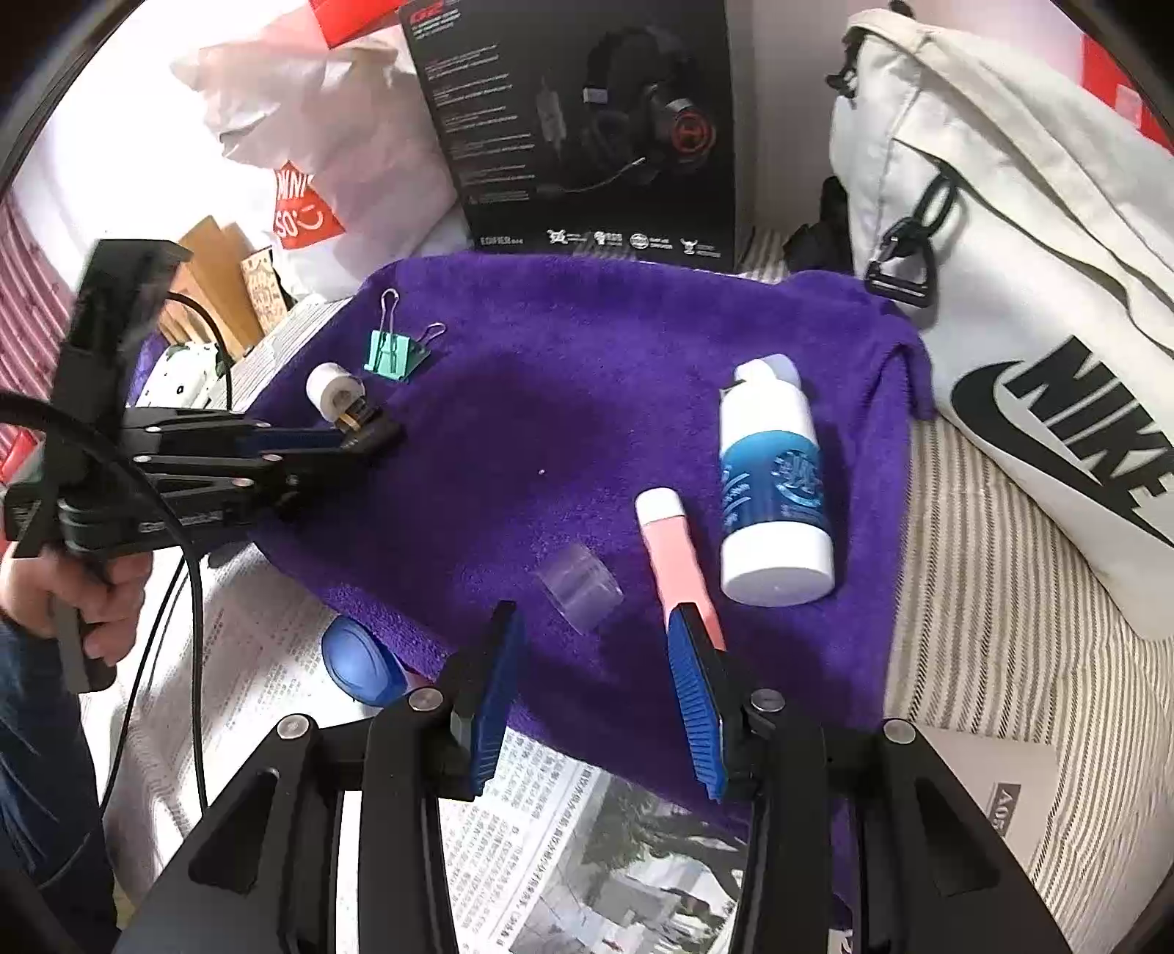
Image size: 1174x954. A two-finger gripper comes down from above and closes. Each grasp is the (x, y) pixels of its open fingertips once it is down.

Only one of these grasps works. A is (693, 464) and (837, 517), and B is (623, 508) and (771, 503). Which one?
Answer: A

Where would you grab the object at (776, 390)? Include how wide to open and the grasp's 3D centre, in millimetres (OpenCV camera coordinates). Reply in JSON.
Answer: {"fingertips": [[700, 514], [830, 494]], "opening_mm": 50, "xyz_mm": [61, 1, 154]}

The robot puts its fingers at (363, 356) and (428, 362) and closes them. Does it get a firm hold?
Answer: Yes

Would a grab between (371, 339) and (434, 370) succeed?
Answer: Yes

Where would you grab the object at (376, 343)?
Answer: [[359, 357], [437, 358]]

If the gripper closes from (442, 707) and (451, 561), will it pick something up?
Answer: No

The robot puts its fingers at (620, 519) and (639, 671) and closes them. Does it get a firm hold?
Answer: No

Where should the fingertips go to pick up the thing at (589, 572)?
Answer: [[535, 626], [637, 565]]

